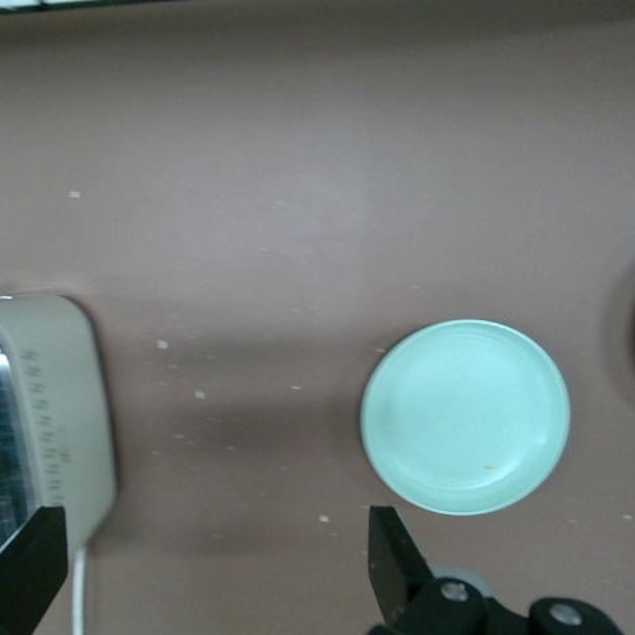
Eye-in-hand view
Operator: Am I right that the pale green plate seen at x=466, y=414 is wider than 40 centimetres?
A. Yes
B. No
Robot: B. No
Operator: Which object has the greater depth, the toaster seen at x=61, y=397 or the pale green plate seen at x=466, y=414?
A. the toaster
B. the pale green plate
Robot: B. the pale green plate
